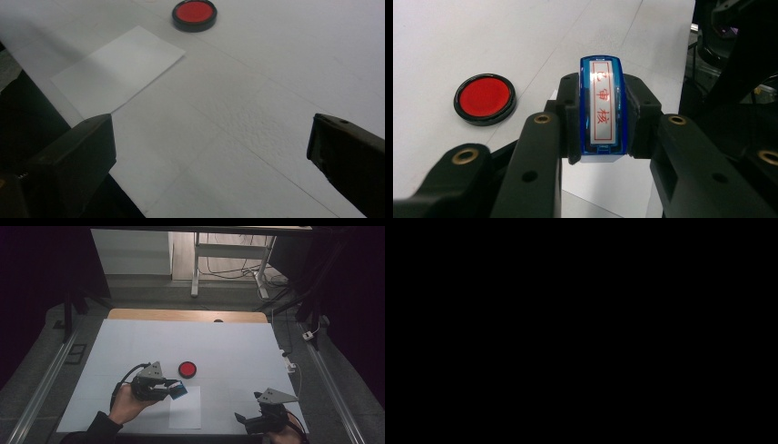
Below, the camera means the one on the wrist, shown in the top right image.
camera to the blue stamp at (603,109) distance pls
In meters, please.
around 0.099 meters
If I drew a straight line from the blue stamp at (603,109) to the surface at (561,94), how long would it be (meters)?
around 0.022 meters
How far does the camera sit from the surface at (513,66) (meters)?
around 0.277 meters
Estimate how far from the lens the surface at (566,131) is. In meters, please.
around 0.091 meters
